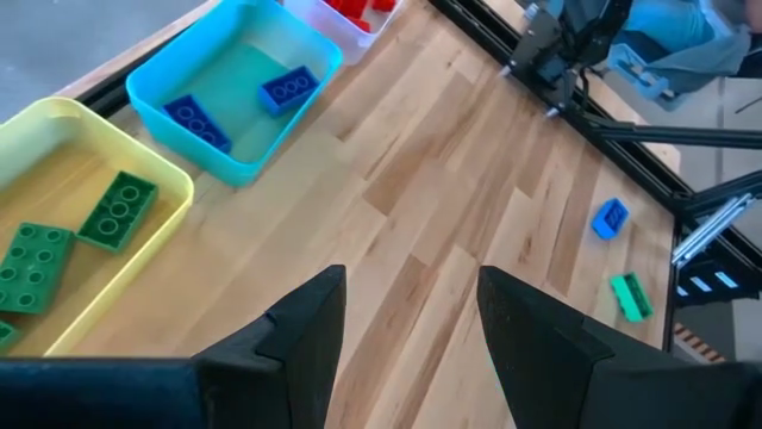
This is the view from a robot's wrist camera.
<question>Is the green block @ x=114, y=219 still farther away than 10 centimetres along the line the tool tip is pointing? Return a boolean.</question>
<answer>True</answer>
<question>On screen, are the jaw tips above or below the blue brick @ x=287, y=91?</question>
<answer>Below.</answer>
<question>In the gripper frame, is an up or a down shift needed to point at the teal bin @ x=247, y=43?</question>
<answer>Up.</answer>
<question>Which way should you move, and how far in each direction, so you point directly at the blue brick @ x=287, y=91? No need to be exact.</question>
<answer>12 centimetres to the left / 4 centimetres up.</answer>
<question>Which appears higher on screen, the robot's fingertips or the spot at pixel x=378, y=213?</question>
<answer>The spot at pixel x=378, y=213.</answer>
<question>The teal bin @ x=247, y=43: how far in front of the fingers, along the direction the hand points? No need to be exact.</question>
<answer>~39 centimetres.</answer>
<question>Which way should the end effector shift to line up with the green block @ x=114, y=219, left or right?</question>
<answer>Left.</answer>
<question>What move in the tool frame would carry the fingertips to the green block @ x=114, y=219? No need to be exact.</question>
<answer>23 centimetres to the left / 5 centimetres down / 19 centimetres forward.</answer>
